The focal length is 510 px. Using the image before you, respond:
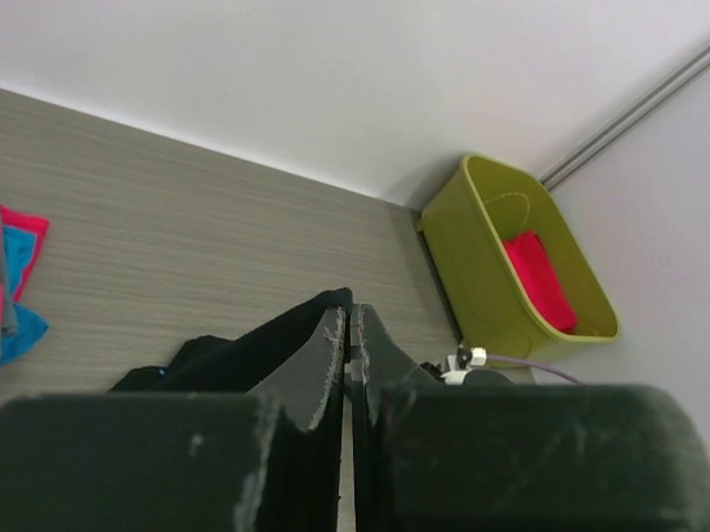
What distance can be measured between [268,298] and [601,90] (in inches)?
26.63

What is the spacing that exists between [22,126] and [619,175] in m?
0.967

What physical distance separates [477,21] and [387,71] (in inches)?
5.73

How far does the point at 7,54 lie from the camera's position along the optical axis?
61.8cm

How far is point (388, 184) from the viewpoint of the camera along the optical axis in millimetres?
972

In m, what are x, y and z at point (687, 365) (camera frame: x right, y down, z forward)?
(0.534, 0.159, 0.800)

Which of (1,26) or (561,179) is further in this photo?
(561,179)

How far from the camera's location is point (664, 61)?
0.839m

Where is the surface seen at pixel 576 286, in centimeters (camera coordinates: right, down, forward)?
(42.9, 4.0, 97.1)

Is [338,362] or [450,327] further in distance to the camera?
[450,327]

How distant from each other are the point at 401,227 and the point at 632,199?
0.427 meters

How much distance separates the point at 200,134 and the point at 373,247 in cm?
33.7

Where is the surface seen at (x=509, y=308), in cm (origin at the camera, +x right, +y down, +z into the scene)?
(23.9, 6.5, 77.9)

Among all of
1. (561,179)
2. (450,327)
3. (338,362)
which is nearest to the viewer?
(338,362)

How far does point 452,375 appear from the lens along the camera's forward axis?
2.123 ft

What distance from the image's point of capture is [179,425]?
0.109 ft

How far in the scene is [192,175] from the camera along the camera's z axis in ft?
2.424

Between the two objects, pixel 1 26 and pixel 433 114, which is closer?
pixel 1 26

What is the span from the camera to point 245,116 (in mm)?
769

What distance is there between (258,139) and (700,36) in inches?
29.46

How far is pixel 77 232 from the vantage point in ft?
1.944

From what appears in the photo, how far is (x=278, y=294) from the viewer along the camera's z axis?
0.712 metres

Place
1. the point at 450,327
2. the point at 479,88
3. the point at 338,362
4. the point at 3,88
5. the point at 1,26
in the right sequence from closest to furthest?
the point at 338,362
the point at 1,26
the point at 3,88
the point at 479,88
the point at 450,327
